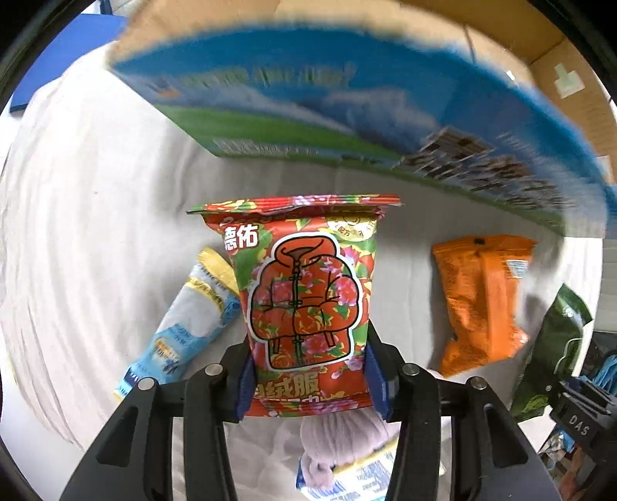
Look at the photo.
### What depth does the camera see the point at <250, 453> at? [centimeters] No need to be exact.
Approximately 13 centimeters.

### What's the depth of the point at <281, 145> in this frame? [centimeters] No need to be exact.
11 centimeters from the camera.

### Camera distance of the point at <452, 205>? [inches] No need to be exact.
The depth is 5 inches.

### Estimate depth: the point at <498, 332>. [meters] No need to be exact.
About 0.11 meters from the camera.

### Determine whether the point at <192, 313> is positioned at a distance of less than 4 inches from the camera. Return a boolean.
false

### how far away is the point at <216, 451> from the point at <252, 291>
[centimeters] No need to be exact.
Around 6 centimeters, point to point.

